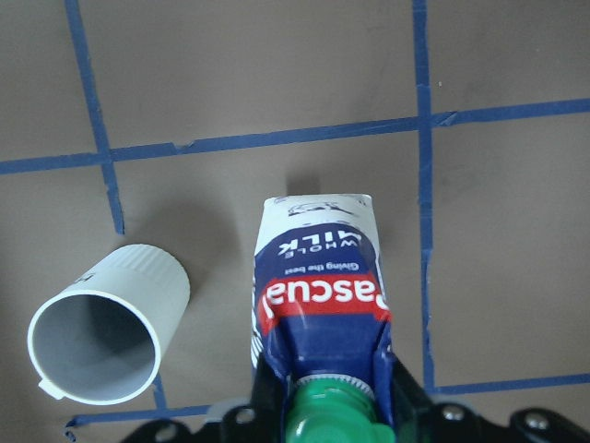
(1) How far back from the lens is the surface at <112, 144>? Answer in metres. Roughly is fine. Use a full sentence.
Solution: The distance from the camera to the surface at <112, 144> is 0.33 m.
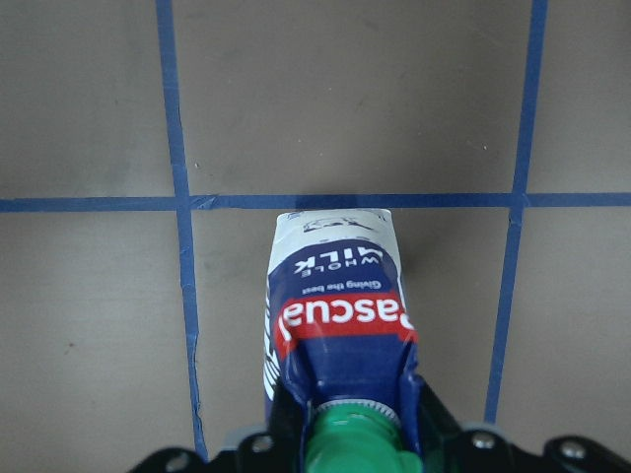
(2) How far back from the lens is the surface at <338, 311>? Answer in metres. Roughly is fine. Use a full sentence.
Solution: The distance from the camera to the surface at <338, 311> is 0.14 m.
